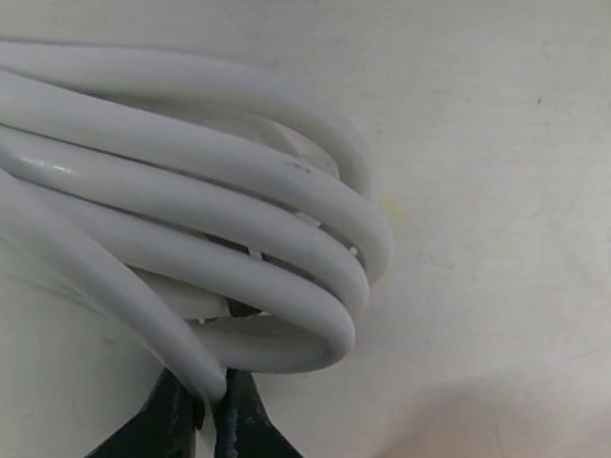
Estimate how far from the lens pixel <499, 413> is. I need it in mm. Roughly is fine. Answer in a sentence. From the viewpoint of this photo, pixel <499, 413> is 198 mm away.
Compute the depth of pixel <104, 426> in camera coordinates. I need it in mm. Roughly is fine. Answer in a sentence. From the lens, pixel <104, 426> is about 143 mm away.
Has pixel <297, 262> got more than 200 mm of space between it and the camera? Nope.
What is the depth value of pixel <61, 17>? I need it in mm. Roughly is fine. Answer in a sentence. From where the picture was taken, pixel <61, 17> is about 115 mm away.
